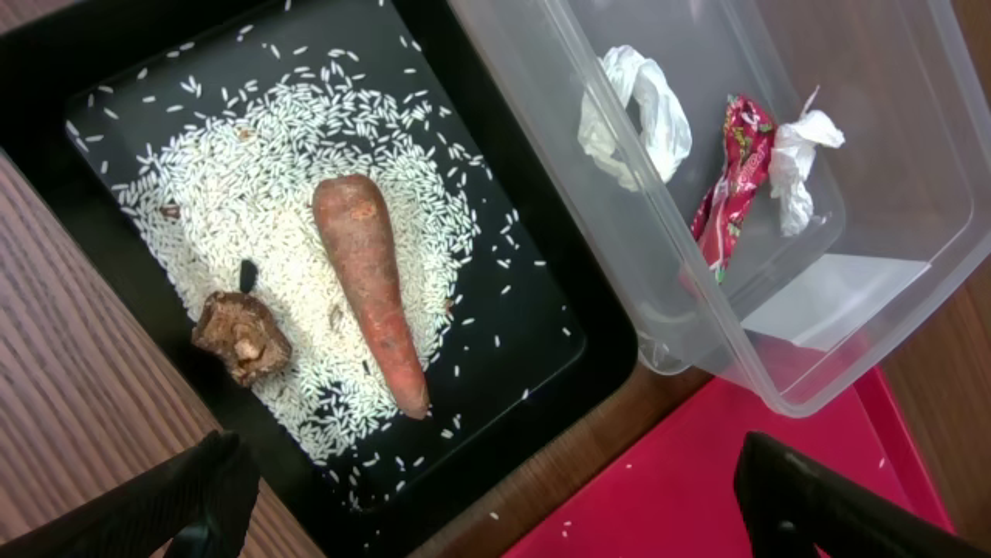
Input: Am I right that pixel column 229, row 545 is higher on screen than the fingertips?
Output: No.
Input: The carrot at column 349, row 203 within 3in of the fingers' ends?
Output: No.
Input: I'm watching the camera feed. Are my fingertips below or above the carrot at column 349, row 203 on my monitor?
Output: Below.
